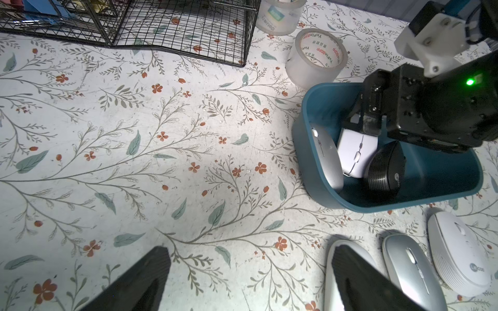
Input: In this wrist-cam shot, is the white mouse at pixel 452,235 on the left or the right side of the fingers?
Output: Looks like right.
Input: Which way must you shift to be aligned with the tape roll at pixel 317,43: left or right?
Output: I'm going with right.
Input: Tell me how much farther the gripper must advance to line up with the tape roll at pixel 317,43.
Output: Close to 31.8 centimeters.
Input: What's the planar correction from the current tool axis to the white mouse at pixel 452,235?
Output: Go 28.1 centimeters right and 11.4 centimeters down.
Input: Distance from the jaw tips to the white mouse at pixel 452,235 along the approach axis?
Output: Estimated 10.4 centimeters.
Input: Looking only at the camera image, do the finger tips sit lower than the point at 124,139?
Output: Yes.
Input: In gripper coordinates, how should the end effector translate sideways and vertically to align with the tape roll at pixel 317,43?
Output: Shift 12.9 centimeters right and 11.5 centimeters up.
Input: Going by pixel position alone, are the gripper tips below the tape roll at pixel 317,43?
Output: Yes.
